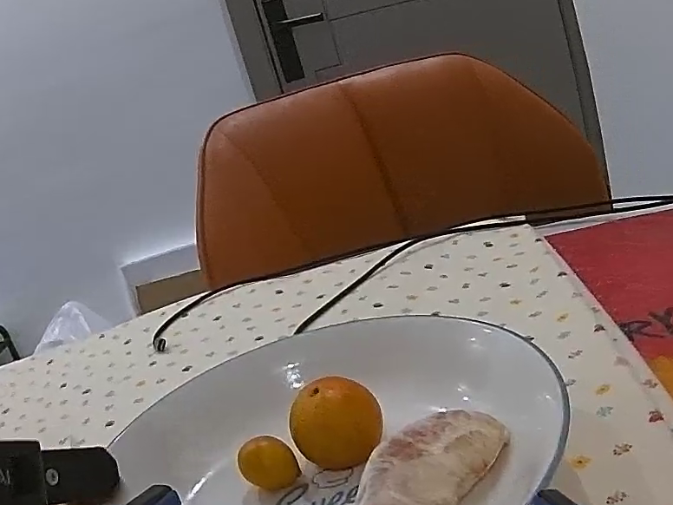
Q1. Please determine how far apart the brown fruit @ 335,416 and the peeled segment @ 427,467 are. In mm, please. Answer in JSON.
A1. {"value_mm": 50}

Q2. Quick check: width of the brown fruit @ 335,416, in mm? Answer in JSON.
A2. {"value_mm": 41}

